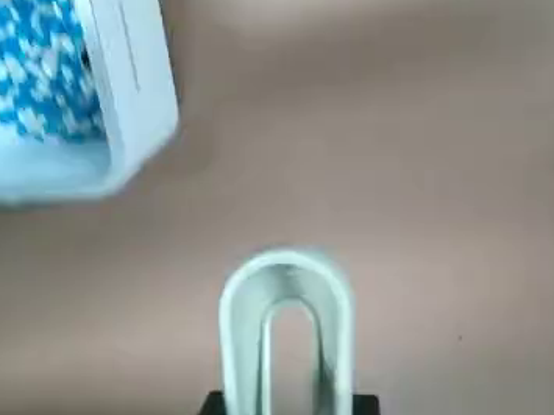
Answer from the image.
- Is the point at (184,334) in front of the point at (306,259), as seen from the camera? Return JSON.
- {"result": false}
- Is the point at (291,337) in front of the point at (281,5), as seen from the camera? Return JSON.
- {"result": false}
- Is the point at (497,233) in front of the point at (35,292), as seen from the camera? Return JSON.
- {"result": true}
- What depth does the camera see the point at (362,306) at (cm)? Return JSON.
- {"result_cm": 49.8}
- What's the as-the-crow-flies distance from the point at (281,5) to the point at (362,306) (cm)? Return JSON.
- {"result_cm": 24.4}
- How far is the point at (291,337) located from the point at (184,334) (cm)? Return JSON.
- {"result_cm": 9.5}
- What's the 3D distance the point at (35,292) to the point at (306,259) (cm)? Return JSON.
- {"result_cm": 46.5}
